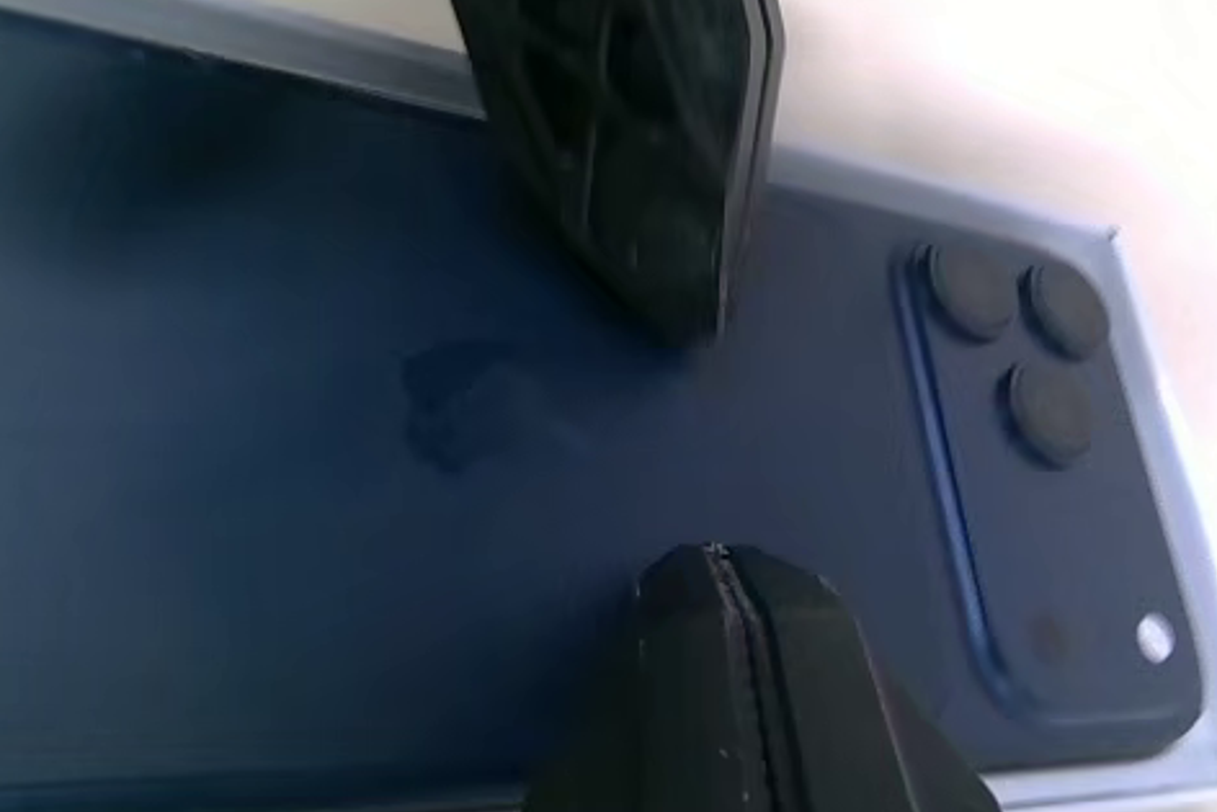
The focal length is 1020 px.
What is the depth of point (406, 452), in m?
0.093
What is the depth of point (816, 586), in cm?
8.1
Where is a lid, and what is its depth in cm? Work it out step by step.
Position in the image: (617, 11)
Edges: (498, 133), (779, 65)
Span in pixels = sqrt((779 - 498)**2 + (133 - 65)**2) = 289 px
Actual span ~ 2.8 cm
Distance from the camera = focal length * actual span / span in pixels = 1020 * 2.8 / 289 = 9.9 cm
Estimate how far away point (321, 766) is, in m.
0.080
